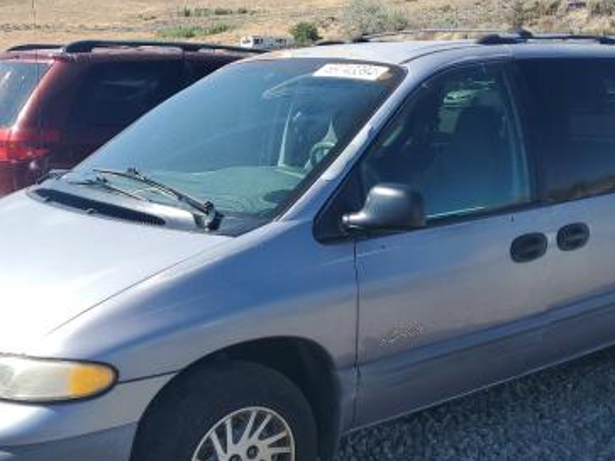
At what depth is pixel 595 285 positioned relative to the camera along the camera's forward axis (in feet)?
14.0

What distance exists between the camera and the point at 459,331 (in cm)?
374

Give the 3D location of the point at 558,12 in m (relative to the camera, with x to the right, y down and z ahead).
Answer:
(11.44, -9.89, 40.28)

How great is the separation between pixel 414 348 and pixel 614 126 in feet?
5.67

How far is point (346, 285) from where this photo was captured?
3.30 metres

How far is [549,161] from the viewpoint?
159 inches

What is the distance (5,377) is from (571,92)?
2918 mm

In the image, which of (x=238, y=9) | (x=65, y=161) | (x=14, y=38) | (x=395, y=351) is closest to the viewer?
(x=395, y=351)

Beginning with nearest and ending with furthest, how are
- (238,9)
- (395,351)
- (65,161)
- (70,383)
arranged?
(70,383) → (395,351) → (65,161) → (238,9)

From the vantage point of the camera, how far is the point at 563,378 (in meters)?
4.90

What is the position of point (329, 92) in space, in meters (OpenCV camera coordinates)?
(0.10, -0.61, 3.92)

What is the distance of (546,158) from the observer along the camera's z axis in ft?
13.2

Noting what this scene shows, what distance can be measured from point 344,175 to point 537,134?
1.13 m

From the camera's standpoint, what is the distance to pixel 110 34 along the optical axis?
54.8m

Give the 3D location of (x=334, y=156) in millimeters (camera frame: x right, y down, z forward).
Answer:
(108, -290, 3480)

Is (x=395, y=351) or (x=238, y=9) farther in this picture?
(x=238, y=9)

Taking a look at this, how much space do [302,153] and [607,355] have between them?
2.66 metres

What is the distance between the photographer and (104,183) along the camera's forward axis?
3866 millimetres

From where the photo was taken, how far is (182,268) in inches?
119

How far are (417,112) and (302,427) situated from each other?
1.40 metres

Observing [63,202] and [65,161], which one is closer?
[63,202]

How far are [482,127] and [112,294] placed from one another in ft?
6.16

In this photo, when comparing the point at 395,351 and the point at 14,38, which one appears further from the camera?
the point at 14,38
